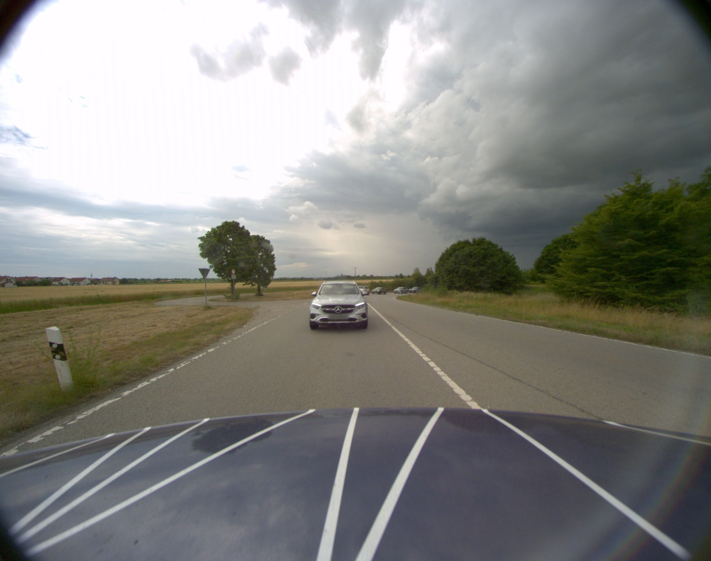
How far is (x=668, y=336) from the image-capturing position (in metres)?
7.14

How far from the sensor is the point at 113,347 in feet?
23.2

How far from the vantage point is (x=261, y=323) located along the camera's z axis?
10.7 meters

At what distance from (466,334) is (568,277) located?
9526mm

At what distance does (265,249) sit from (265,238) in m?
1.58

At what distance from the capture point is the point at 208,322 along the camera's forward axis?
11.5 meters

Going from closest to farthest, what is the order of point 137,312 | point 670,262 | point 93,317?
1. point 670,262
2. point 93,317
3. point 137,312

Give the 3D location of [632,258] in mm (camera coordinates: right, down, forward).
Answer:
(12819, -1168, 11603)

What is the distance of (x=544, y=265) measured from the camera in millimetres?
43974

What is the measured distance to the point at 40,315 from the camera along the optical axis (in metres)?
14.9

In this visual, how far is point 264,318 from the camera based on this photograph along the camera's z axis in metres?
12.1

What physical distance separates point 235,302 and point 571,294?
25.9m

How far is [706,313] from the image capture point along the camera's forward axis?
9.42 metres

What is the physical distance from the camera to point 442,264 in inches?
1574

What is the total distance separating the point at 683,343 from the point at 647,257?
7500 millimetres

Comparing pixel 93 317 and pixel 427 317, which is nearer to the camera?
pixel 427 317

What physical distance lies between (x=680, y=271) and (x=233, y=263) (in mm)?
32501

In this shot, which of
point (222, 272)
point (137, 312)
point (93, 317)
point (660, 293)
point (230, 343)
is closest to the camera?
point (230, 343)

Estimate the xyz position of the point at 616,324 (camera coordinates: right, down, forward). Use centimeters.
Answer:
(889, 141, 855)

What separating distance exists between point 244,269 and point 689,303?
32535mm

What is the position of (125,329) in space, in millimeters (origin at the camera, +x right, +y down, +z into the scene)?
(-9656, 1915, 10431)

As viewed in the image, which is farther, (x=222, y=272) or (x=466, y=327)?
(x=222, y=272)

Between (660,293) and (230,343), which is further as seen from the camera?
(660,293)
